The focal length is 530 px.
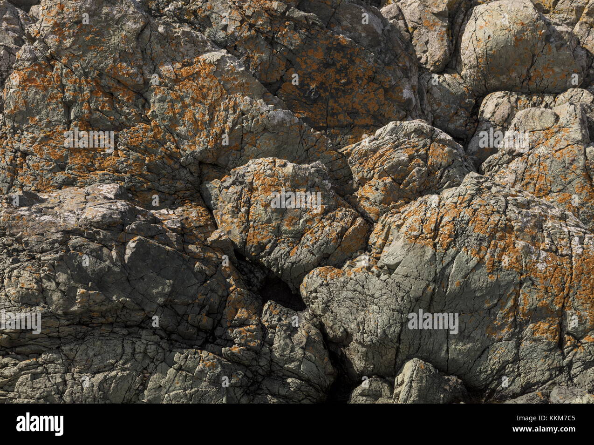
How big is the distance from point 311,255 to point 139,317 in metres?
4.81

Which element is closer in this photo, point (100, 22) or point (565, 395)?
point (565, 395)

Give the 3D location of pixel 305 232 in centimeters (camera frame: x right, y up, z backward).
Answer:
(24, -28, -1481)

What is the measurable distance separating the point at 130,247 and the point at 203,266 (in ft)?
6.49

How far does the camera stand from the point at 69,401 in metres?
12.2

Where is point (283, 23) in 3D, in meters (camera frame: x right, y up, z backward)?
(-0.46, 6.79, -17.97)

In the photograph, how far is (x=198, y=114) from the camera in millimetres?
16493

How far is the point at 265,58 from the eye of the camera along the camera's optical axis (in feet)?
58.2

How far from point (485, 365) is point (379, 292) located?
3232mm

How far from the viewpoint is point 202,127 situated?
54.0 ft

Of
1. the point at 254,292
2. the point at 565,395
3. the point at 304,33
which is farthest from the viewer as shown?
the point at 304,33

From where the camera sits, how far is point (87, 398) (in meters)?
12.3

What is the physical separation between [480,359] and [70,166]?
12.8 meters

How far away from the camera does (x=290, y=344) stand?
13.9 m

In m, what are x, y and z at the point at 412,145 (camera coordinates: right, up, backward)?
(3.51, 2.34, -16.09)

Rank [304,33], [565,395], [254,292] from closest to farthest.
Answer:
[565,395], [254,292], [304,33]

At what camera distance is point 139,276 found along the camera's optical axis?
525 inches

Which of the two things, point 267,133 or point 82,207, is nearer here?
point 82,207

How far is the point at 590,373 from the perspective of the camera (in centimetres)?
1297

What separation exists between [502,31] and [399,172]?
26.7 ft

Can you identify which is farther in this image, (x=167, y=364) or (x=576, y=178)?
(x=576, y=178)

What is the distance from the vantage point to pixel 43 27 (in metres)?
16.5

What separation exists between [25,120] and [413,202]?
466 inches
